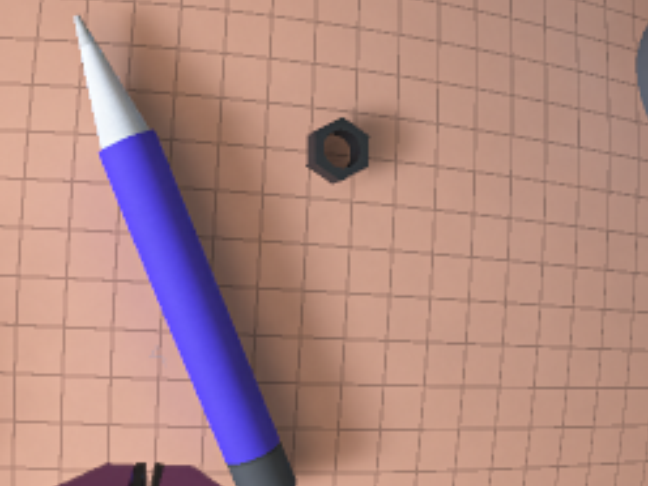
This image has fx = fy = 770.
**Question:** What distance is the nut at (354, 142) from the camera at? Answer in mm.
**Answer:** About 222 millimeters.

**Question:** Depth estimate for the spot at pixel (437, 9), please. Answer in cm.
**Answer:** It's 23.8 centimeters away.

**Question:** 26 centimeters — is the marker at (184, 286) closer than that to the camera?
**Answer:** Yes

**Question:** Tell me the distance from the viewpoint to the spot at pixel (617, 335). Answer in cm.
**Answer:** Approximately 25.4 centimeters.

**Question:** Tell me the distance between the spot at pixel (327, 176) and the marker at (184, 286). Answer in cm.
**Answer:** Around 5.4 centimeters, point to point.

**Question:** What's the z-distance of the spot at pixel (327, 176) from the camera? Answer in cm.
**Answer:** Estimated at 21.9 centimeters.

